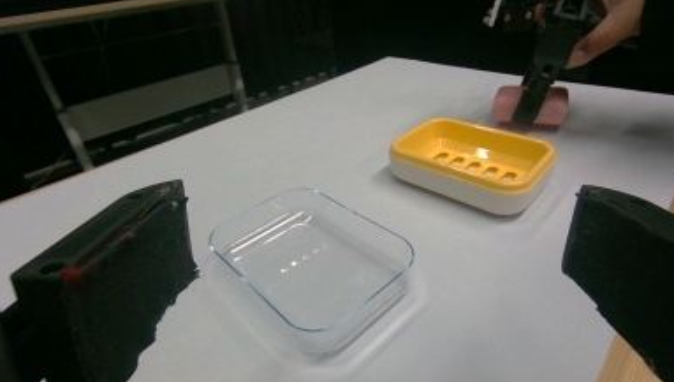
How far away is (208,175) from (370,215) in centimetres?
19.4

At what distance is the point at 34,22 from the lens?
1044 millimetres

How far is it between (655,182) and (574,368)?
0.232 meters

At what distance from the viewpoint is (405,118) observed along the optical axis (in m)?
0.503

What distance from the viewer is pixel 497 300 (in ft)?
0.795

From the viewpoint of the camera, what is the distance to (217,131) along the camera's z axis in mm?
522

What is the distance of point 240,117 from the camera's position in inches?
22.00

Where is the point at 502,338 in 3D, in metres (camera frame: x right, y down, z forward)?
(0.095, 0.085, 0.219)

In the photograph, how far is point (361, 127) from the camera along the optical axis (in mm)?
489

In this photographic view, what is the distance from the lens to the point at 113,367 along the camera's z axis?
6.4 centimetres

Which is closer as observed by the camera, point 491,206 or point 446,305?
point 446,305

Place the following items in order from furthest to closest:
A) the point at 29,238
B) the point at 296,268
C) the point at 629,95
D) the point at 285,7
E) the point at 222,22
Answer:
the point at 285,7
the point at 222,22
the point at 629,95
the point at 29,238
the point at 296,268

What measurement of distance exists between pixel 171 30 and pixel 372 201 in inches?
73.06

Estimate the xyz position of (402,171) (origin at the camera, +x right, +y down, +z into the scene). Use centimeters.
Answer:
(6.0, -1.8, 35.2)

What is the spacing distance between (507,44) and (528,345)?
2.669 ft

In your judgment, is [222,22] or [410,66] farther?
[222,22]

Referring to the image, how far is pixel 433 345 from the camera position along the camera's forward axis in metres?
0.219

